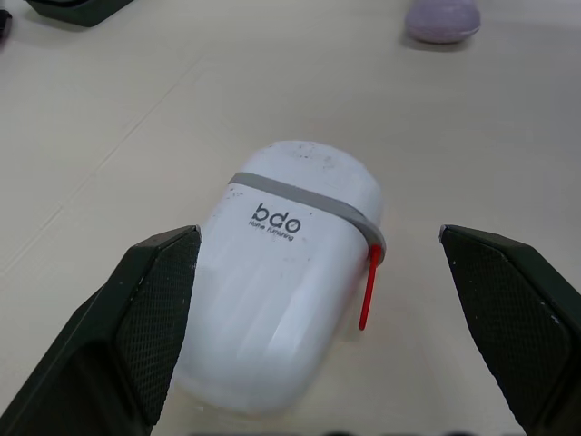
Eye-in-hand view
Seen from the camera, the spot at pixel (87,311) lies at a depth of 6 cm.
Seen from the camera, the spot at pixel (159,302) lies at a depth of 7 cm.
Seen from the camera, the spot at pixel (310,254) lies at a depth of 11 cm.
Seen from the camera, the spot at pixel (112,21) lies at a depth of 31 cm.
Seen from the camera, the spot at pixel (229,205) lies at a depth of 13 cm.
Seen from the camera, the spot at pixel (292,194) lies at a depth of 13 cm.
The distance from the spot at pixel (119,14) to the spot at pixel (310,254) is 33 cm.
